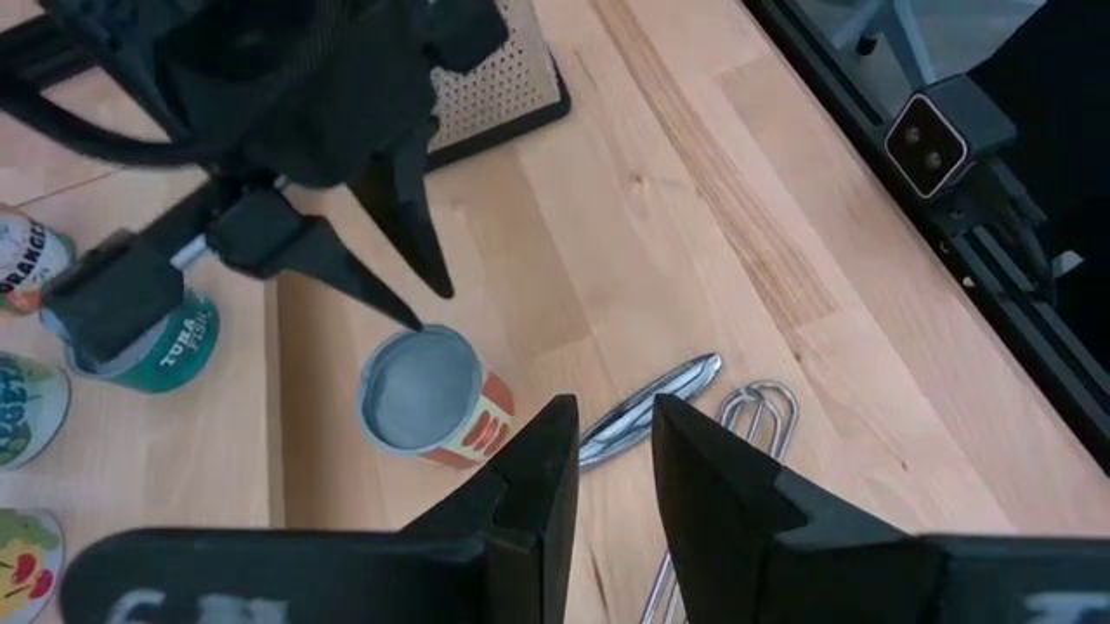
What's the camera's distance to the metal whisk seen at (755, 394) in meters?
0.290 metres
